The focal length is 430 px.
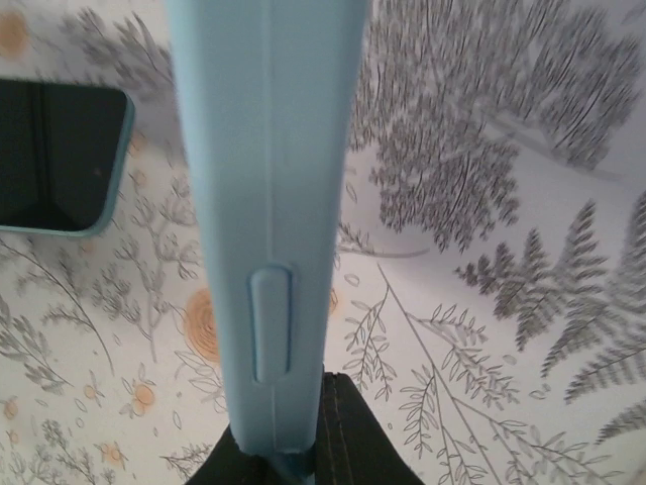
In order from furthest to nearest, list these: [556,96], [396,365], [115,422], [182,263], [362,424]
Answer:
[115,422], [182,263], [396,365], [556,96], [362,424]

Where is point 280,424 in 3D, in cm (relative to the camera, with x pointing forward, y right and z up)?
(6.0, -0.6, -2.5)

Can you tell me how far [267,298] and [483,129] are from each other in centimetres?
15.5

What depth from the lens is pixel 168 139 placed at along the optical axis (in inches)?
8.73

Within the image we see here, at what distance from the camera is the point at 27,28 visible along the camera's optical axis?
0.814 ft

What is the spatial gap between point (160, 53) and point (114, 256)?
0.113 m

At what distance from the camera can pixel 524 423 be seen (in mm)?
178

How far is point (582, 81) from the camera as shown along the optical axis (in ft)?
0.540

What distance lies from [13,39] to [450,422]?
1.058 feet

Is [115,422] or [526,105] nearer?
[526,105]

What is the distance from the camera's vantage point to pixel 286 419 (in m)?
0.059

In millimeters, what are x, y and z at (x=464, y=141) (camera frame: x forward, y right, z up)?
(178, 57, 40)

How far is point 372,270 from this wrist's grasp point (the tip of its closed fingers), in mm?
104

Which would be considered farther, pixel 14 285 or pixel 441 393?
pixel 14 285

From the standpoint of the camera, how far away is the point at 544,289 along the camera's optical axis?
0.173 meters

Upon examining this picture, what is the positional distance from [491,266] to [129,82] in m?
0.203

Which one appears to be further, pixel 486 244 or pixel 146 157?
pixel 146 157

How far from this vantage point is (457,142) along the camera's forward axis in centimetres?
17.9

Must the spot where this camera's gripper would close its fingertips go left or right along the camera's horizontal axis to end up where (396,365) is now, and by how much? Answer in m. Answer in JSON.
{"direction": "right", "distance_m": 0.036}

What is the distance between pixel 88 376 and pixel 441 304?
8.24 inches

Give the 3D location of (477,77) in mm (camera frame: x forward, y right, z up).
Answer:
(175, 61, 65)

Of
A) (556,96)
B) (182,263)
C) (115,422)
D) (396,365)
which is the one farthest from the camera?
(115,422)

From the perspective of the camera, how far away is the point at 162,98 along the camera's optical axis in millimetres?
221

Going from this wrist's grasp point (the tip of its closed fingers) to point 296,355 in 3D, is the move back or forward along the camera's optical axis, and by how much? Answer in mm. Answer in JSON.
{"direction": "back", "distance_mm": 43}

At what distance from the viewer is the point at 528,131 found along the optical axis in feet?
0.561

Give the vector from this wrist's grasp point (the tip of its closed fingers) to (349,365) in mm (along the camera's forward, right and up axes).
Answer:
(104, 16, -21)

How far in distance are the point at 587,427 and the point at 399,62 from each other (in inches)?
6.41
